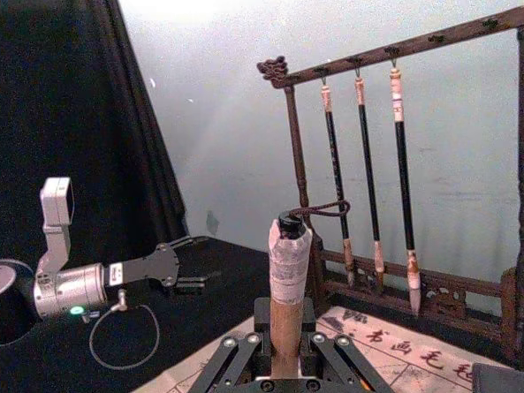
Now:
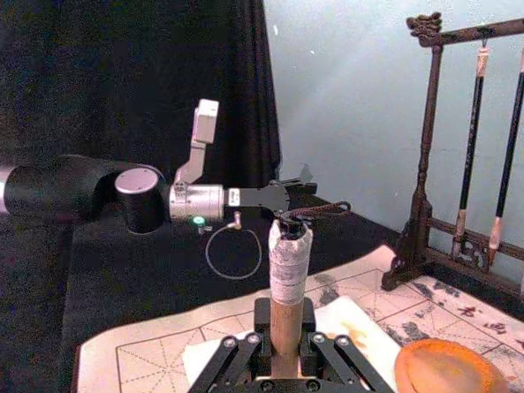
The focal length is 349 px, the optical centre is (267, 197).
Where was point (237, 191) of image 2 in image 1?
[119, 265]
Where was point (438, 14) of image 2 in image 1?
[282, 58]
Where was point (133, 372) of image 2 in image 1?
out of view
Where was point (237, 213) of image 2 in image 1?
[121, 291]
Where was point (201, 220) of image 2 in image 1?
[80, 309]
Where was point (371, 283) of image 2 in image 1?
hidden
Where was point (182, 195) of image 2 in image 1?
[49, 287]
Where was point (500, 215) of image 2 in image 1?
[377, 238]
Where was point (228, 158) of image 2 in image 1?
[128, 219]
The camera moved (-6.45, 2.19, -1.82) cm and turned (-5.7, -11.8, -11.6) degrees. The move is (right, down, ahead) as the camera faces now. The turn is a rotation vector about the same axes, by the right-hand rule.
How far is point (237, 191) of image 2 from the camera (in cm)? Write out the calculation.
In image 1: (119, 265)
Lens distortion: small
Without the rotation = (119, 265) rotated by (5.7, 11.8, 11.6) degrees = (192, 205)
Parallax in x = 192 - 237 = -45 px
Pixels from centre = 192 - 267 = -75 px
Depth = (focal length × move right - pixels from centre × move ahead) / parallax = (349 × (-6.45) - (-75) × (-1.82)) / (-45) = (-2251.05 - 136.5) / (-45) = -2387.55 / (-45) = 53.1 cm
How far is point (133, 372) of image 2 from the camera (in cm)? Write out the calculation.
In image 1: out of view, so can't triangulate
Estimated depth ≈ 37.5 cm
